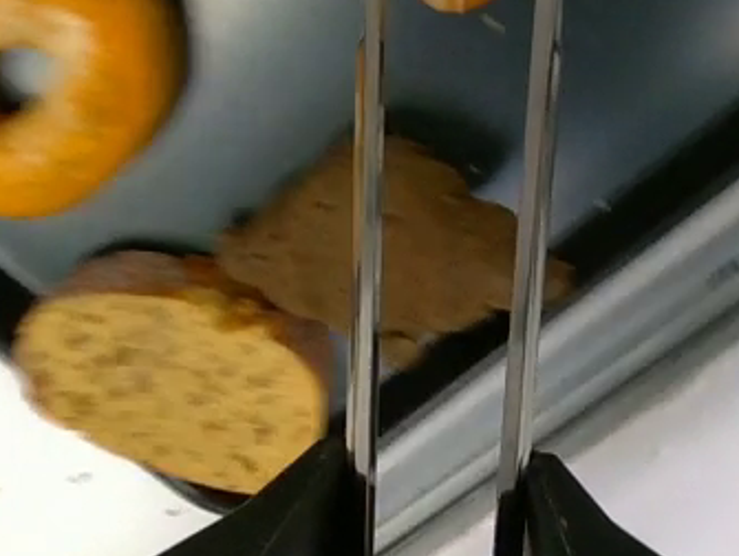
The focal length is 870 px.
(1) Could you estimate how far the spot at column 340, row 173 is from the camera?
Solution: approximately 27.5 cm
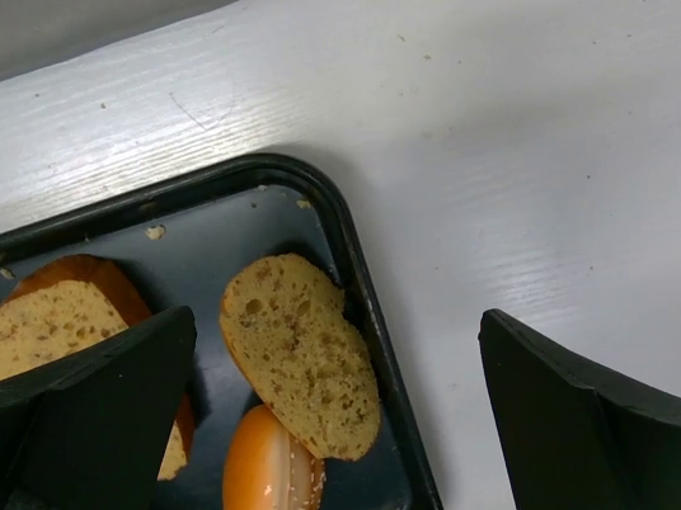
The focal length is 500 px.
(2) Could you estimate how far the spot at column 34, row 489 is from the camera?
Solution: approximately 7.8 cm
